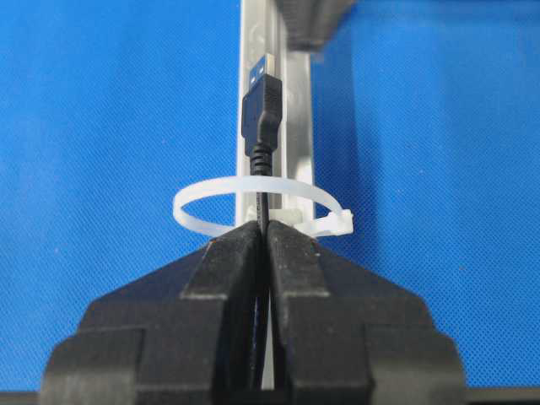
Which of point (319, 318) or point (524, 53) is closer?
point (319, 318)

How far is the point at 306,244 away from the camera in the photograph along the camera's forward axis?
0.124 m

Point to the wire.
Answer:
[262,202]

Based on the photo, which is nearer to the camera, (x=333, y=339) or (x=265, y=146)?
(x=333, y=339)

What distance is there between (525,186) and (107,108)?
0.625 ft

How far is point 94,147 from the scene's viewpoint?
0.811 feet

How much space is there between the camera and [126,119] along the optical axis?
0.254 metres

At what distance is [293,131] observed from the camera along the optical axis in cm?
21.4

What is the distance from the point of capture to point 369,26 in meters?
0.275

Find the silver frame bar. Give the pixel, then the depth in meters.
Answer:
[291,126], 0.215 meters

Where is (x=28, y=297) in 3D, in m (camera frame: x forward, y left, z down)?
(0.218, 0.095, 0.035)

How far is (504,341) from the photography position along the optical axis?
0.682 feet

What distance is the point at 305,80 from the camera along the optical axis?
22.5 centimetres

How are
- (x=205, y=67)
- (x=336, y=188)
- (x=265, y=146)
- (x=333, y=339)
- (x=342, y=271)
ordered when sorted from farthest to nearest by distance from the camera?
(x=205, y=67), (x=336, y=188), (x=265, y=146), (x=342, y=271), (x=333, y=339)

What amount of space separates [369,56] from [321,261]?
7.26 inches

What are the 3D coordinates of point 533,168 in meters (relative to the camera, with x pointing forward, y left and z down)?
(0.240, -0.117, -0.018)

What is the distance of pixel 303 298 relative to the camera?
8.1 centimetres

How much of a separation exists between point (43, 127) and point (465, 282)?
7.73 inches

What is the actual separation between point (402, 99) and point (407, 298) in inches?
7.54
